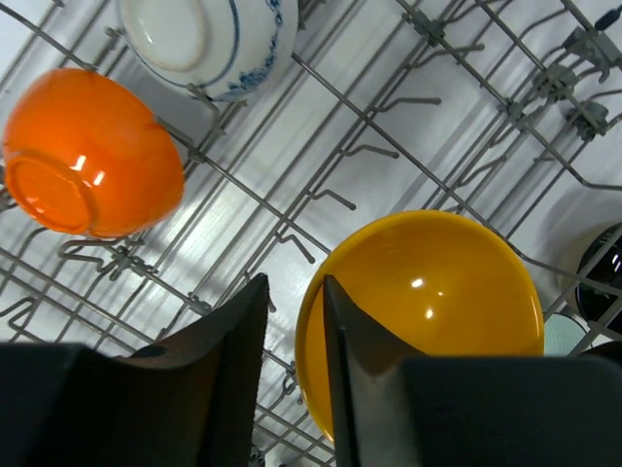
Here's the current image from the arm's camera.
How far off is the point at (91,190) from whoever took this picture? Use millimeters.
~222 mm.
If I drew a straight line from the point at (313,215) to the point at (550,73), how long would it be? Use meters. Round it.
~0.25 m.
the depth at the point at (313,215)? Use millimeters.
~361 mm.
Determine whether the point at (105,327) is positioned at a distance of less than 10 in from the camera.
No.
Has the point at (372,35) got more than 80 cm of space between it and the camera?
No.
